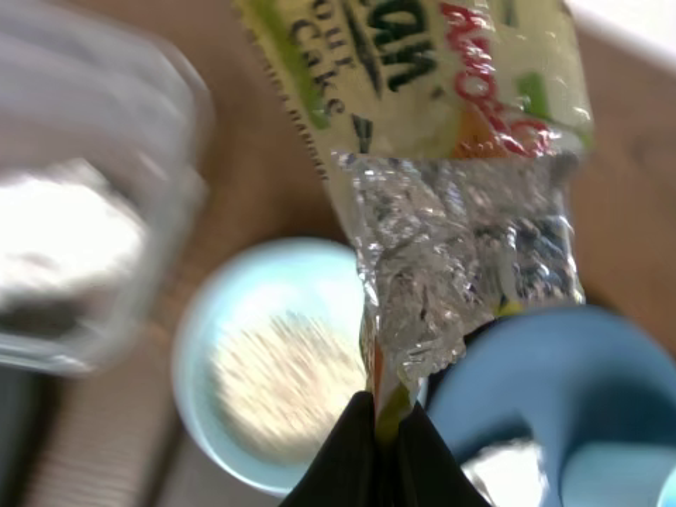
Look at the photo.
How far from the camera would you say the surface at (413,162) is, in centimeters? It's roughly 7.8cm from the lens.
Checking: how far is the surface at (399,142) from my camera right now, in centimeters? It's about 7.7cm away.
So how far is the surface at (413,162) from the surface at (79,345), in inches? I'd say 9.4in.
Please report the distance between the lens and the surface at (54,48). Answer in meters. Looks like 0.285m.
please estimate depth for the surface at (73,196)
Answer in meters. Depth: 0.257m.
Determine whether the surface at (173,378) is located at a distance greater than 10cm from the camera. yes
